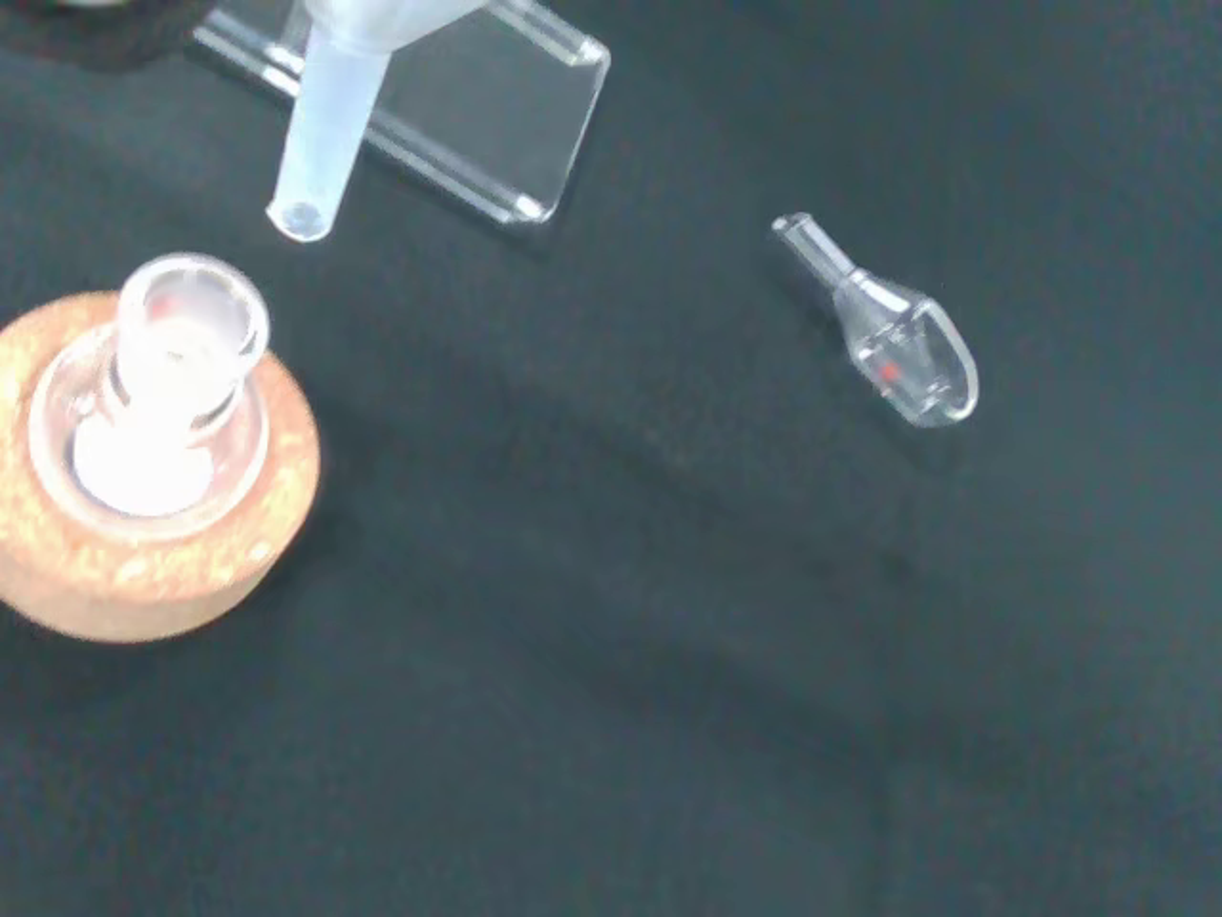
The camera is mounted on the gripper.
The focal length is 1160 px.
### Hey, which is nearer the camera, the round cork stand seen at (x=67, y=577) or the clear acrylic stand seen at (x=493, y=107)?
the round cork stand

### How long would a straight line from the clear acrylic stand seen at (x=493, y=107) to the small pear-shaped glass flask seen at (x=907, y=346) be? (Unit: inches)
about 7.2 in

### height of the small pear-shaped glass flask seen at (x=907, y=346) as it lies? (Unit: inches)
about 0.9 in

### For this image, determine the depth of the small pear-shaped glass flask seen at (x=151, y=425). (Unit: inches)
about 9.9 in

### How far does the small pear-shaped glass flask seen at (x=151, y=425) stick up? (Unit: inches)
about 3.4 in

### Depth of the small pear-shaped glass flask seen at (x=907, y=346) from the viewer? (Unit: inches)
about 18.2 in

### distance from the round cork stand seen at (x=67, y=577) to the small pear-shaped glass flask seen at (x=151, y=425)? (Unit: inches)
about 1.5 in

